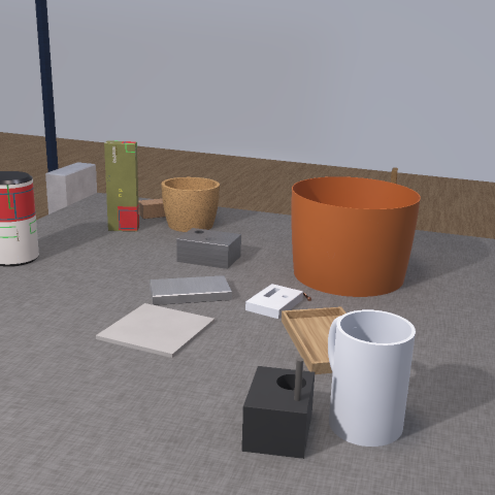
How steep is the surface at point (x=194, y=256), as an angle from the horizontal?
90°
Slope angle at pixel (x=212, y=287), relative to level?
1°
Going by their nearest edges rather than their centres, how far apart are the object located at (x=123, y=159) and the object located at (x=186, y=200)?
3.8 cm
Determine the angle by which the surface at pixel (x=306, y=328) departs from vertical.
90°
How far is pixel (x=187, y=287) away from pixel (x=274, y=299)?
11.6 cm
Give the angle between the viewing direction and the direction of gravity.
71°
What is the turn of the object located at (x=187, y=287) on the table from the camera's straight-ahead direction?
78°
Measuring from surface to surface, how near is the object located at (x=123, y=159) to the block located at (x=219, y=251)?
12.6 cm
